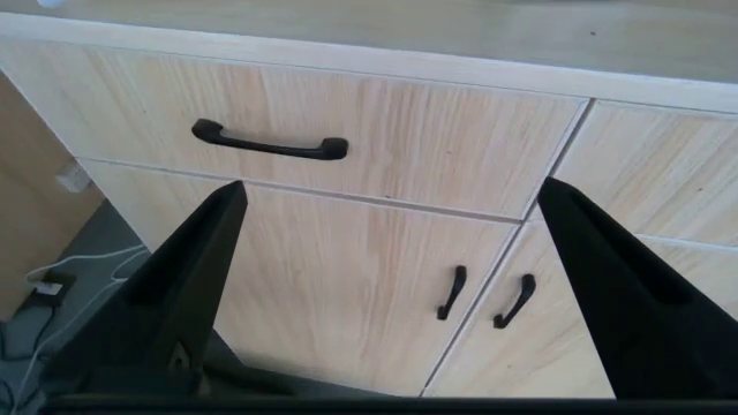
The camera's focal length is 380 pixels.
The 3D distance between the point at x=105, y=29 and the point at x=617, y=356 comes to 374 mm.
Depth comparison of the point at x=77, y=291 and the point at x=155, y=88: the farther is the point at x=77, y=291.
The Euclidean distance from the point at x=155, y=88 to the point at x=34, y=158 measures 1081 mm.
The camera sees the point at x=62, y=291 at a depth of 1116 mm.
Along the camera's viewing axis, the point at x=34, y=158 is 1077 mm out.
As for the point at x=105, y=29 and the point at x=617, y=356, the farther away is the point at x=105, y=29.
